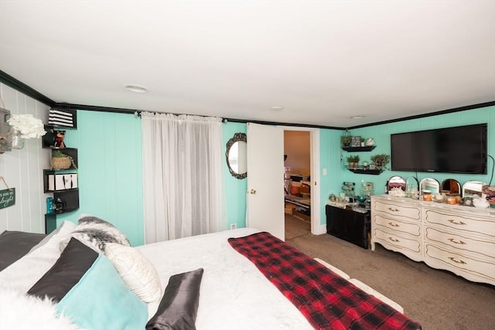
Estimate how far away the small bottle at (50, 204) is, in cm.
227.7
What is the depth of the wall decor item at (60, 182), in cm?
230.5
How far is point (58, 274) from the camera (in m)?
0.911
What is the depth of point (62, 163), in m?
2.254
